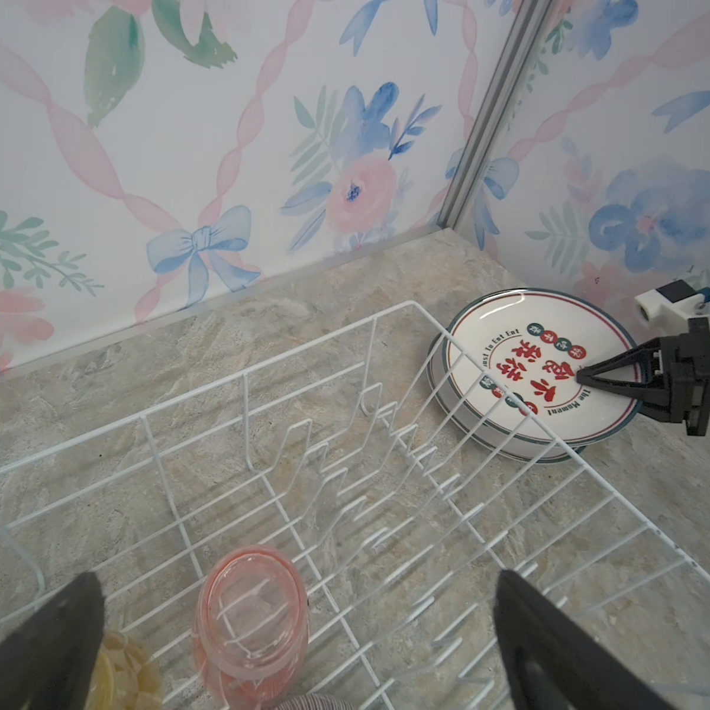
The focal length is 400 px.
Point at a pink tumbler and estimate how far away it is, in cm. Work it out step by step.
Pixel: (257, 578)
Opposite edges: (194, 627), (307, 627)
Size in pixels = 307 - 194 = 113 px
Real size ≈ 6.2 cm
Depth = focal length · real size / size in pixels = 400 · 6.2 / 113 = 21.9 cm
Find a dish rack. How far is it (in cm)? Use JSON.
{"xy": [313, 457], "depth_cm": 41.7}
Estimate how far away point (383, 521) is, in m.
0.38
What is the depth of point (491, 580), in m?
0.36
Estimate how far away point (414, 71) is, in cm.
53.3
